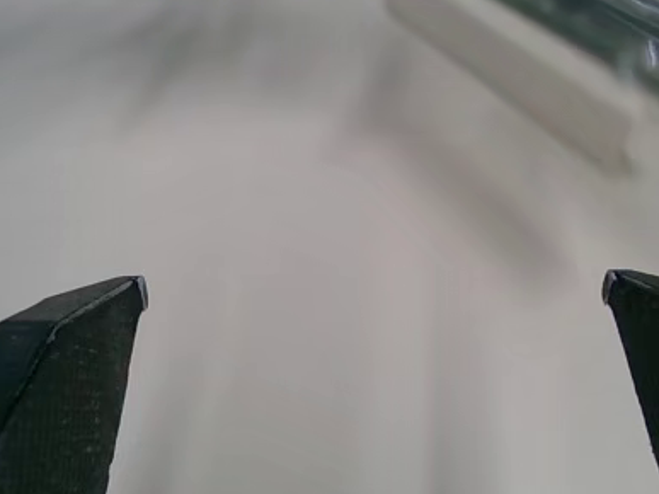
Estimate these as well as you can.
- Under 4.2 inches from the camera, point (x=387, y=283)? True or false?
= false
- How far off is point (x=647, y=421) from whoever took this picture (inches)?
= 3.5
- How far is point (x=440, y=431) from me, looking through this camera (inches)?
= 7.7
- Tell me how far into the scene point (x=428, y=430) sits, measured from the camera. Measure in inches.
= 7.7
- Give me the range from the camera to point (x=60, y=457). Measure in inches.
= 2.9
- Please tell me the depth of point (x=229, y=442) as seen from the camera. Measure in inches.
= 7.9
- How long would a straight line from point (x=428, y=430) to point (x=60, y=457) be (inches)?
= 5.5
